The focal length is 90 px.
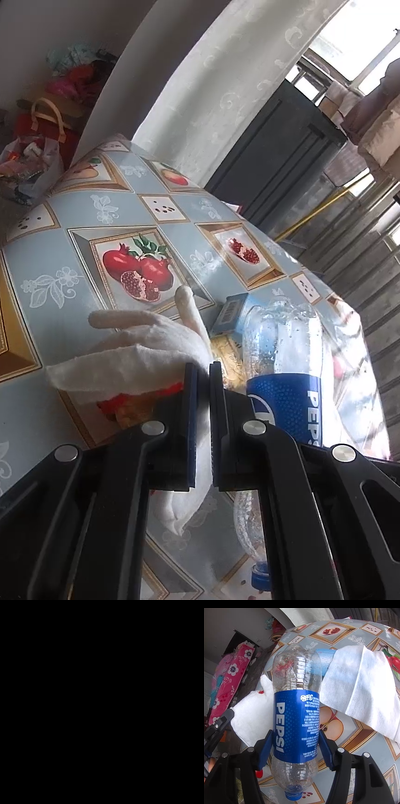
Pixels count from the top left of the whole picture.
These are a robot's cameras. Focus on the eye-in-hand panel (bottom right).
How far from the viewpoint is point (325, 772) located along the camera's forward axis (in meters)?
0.122

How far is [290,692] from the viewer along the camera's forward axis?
9.4 cm

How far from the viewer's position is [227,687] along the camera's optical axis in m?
1.322

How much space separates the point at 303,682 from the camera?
9.7 cm

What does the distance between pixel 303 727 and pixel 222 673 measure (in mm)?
2332

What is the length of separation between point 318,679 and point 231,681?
191.8 centimetres

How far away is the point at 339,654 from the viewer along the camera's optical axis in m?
0.143

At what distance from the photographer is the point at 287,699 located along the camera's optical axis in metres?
0.093

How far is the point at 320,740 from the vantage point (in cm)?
10.4

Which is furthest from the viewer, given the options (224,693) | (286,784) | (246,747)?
(224,693)

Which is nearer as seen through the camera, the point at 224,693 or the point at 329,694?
the point at 329,694

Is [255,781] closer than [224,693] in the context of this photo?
Yes

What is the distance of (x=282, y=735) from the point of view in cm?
9.1

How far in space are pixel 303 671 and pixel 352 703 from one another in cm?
8.0

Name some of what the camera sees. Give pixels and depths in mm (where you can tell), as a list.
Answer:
- empty clear Pepsi bottle (296, 713)
- blue carton (324, 657): 158 mm

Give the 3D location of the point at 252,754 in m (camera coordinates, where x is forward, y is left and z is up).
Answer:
(0.064, 0.043, -0.042)

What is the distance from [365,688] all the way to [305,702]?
89mm

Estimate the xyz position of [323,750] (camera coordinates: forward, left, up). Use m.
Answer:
(0.089, -0.024, -0.047)
